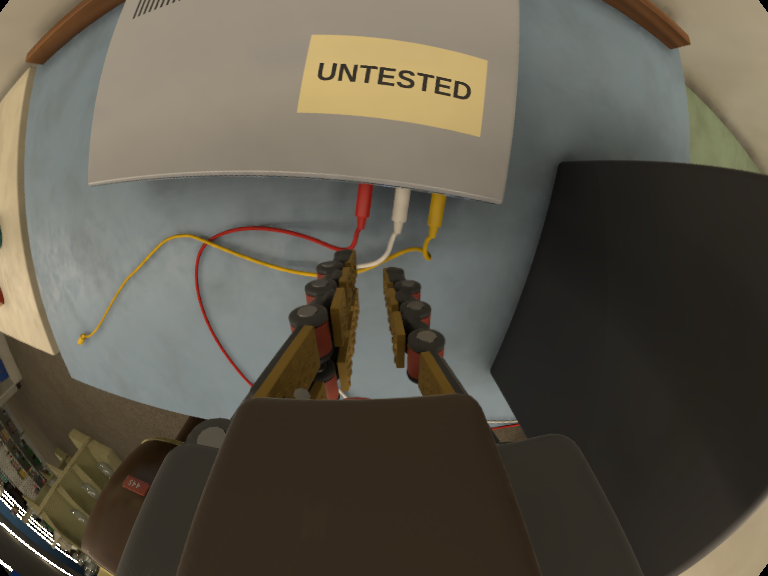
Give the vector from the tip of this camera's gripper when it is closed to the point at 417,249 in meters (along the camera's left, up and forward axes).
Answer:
(-0.039, 0.039, 0.093)

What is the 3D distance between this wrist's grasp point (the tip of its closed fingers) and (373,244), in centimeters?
11.7

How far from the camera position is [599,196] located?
186 mm

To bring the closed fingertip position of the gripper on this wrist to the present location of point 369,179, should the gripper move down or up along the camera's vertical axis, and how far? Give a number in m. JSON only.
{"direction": "up", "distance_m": 0.071}

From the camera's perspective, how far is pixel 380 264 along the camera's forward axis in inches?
10.27

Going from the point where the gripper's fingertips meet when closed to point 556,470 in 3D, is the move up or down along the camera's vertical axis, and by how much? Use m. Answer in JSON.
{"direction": "down", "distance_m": 0.030}

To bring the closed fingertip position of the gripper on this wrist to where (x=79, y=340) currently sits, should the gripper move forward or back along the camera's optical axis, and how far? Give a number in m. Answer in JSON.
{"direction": "forward", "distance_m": 0.119}

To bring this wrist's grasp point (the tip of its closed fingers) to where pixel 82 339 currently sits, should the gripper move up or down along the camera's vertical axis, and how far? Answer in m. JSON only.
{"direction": "down", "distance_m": 0.086}

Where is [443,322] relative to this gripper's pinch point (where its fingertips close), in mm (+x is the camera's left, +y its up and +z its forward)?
(-74, -35, 141)

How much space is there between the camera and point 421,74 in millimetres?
145

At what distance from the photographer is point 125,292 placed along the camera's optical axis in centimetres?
27.8

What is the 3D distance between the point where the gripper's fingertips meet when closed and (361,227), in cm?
7.8

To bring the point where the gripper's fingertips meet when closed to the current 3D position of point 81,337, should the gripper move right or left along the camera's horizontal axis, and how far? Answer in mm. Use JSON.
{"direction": "left", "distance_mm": 518}

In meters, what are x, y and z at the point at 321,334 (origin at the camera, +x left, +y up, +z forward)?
(0.023, -0.017, 0.100)

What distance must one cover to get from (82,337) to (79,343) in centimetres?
2.4

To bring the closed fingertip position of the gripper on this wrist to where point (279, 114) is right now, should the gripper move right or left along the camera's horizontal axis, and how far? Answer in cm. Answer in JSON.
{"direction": "left", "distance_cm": 5.9}

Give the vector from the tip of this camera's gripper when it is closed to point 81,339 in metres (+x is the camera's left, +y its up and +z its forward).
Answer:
(0.519, -0.086, 0.119)

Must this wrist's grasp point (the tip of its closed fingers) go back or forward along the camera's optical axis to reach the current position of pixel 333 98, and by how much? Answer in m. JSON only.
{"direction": "back", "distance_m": 0.020}
